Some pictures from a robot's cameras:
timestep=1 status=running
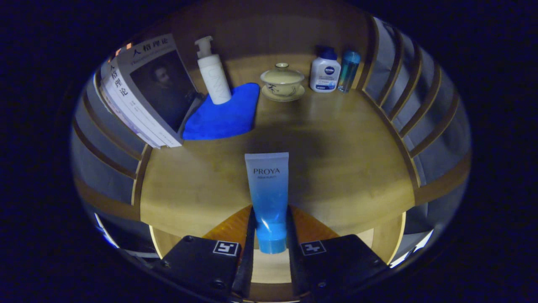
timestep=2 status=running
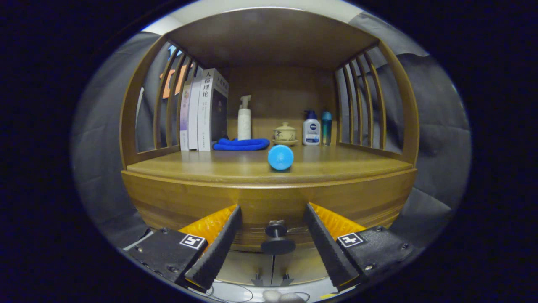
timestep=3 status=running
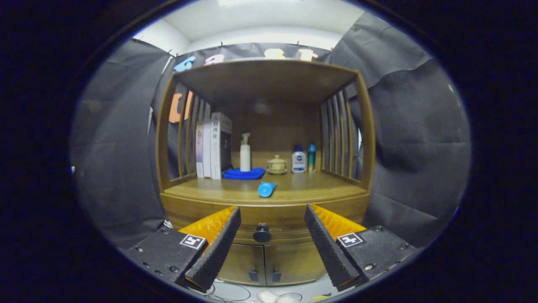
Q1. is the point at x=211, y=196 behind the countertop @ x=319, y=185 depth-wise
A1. no

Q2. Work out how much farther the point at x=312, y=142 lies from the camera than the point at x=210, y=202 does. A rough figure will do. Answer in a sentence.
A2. Relative to the camera, the point at x=312, y=142 is deeper than the point at x=210, y=202 by 14 inches.

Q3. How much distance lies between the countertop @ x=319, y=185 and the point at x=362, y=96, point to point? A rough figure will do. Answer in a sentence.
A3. The straight-line distance between the countertop @ x=319, y=185 and the point at x=362, y=96 is 12 inches.

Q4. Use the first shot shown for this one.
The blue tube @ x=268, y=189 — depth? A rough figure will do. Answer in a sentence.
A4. Measured from the camera, the blue tube @ x=268, y=189 is 5 inches away.

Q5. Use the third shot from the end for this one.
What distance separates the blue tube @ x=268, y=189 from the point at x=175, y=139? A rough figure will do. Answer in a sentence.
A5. In the real scene, the blue tube @ x=268, y=189 and the point at x=175, y=139 are separated by 8 inches, point to point.

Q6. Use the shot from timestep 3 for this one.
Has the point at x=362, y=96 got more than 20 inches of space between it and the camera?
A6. no

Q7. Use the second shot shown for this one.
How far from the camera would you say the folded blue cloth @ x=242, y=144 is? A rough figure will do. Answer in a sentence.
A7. The folded blue cloth @ x=242, y=144 is at a depth of 13 inches.

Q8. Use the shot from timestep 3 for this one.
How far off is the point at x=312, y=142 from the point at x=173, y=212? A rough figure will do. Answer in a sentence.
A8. The segment joining the point at x=173, y=212 and the point at x=312, y=142 has a length of 24 inches.

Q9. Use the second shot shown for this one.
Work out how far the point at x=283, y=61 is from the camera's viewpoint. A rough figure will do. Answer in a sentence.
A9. The camera is separated from the point at x=283, y=61 by 15 inches.

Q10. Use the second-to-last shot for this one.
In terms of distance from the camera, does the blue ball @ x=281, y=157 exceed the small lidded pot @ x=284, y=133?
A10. no

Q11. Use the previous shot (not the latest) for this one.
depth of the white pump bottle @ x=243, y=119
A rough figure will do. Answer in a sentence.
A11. By my estimate, the white pump bottle @ x=243, y=119 is 16 inches from the camera.

